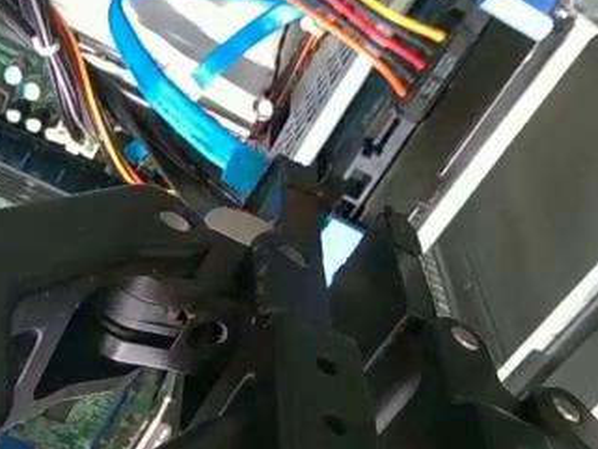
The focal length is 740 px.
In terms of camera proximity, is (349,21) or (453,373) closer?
(453,373)

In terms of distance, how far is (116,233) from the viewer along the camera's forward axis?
0.327 ft

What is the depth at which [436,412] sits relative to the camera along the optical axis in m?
0.104

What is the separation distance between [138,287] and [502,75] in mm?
116

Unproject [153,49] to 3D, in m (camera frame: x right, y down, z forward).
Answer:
(-0.064, -0.077, 0.329)

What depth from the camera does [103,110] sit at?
275 mm

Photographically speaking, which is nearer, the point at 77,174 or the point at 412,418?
the point at 412,418

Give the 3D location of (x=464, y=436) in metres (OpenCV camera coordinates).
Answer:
(0.022, 0.028, 0.096)

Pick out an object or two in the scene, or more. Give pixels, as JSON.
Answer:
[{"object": "light blue flat cable", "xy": [135, 43]}]

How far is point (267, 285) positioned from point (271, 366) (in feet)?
0.069

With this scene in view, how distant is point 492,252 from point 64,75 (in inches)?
6.87

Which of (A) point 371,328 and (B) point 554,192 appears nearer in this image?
(A) point 371,328

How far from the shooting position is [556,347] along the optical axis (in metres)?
0.199

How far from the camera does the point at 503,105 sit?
185mm

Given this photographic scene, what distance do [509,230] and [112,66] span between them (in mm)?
163

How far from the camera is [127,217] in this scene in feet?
0.342

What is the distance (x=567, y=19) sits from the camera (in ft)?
0.580

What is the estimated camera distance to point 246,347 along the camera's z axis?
3.91 inches
